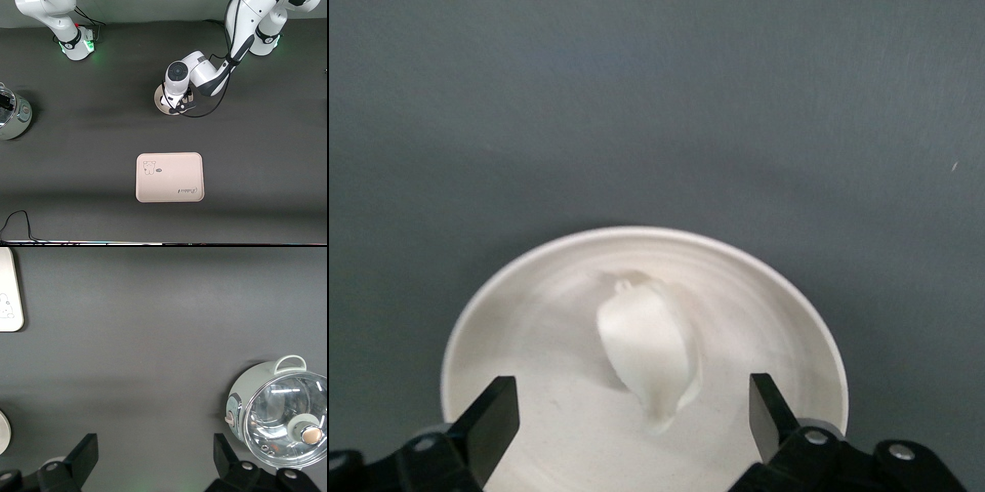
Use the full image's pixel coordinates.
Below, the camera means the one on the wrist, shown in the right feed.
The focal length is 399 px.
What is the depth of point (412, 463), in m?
0.099
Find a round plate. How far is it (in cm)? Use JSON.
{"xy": [535, 297], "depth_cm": 19.1}
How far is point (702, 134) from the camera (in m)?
0.180
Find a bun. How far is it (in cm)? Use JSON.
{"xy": [648, 354], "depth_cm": 19.8}
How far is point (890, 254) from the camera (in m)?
0.190
